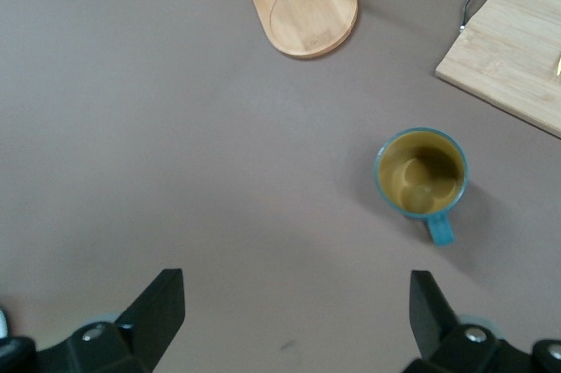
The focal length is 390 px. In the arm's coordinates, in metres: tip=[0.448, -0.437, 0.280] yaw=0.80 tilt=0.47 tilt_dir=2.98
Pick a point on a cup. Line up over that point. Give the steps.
Cup: pixel (420, 163)
Where the gripper would land: (386, 274)
Error right in the picture ~ 0.048 m
Error up in the picture ~ 0.122 m
Picture right, in the arm's axes = (cos(yaw), sin(yaw)) = (cos(0.80), sin(0.80)) = (0.697, 0.717)
Picture up, in the arm's axes = (-sin(yaw), cos(yaw)) = (-0.717, 0.697)
Move = error right * picture right + error up * picture up = 0.048 * (0.697, 0.717) + 0.122 * (-0.717, 0.697) = (-0.054, 0.119) m
New position = tip + move = (0.448, -0.437) + (-0.054, 0.119) = (0.394, -0.318) m
Length of the move = sqrt((-0.054)**2 + 0.119**2) = 0.131 m
Already lined up (within 0.02 m)? 0.131 >= 0.02, so no
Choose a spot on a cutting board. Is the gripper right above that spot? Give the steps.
Cutting board: pixel (503, 56)
Where the gripper would land: (386, 274)
Error right in the picture ~ 0.151 m
Error up in the picture ~ 0.234 m
Picture right, in the arm's axes = (cos(yaw), sin(yaw)) = (cos(0.80), sin(0.80)) = (0.697, 0.717)
Picture up, in the arm's axes = (-sin(yaw), cos(yaw)) = (-0.717, 0.697)
Move = error right * picture right + error up * picture up = 0.151 * (0.697, 0.717) + 0.234 * (-0.717, 0.697) = (-0.063, 0.271) m
New position = tip + move = (0.448, -0.437) + (-0.063, 0.271) = (0.385, -0.166) m
Length of the move = sqrt((-0.063)**2 + 0.271**2) = 0.278 m
Lined up (within 0.02 m)? 0.278 >= 0.02, so no
